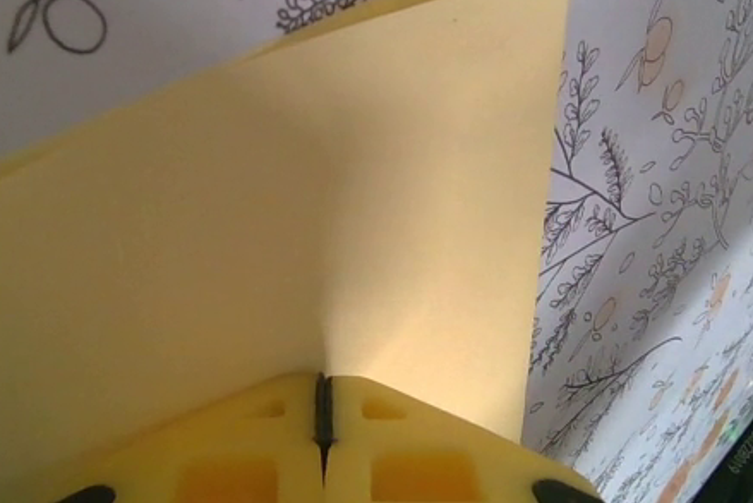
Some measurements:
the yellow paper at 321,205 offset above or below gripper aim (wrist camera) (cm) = up 3.3
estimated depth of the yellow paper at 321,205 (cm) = 8.0
